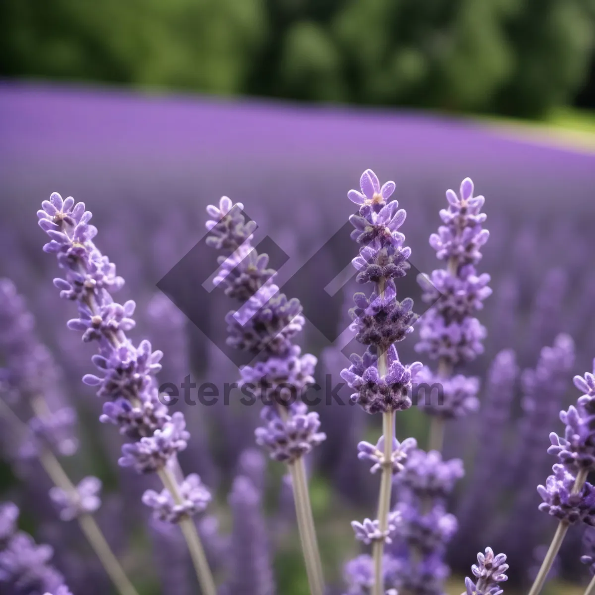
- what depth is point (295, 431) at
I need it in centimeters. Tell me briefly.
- Depth: 20.7 cm.
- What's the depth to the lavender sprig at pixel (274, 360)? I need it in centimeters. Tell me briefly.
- It's about 20.1 cm away.
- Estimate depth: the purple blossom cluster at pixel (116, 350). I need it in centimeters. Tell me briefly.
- Close to 19.7 cm.
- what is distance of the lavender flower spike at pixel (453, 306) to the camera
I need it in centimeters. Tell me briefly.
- I'd estimate 22.4 cm.
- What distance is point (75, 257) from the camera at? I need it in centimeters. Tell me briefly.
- Roughly 19.0 cm.
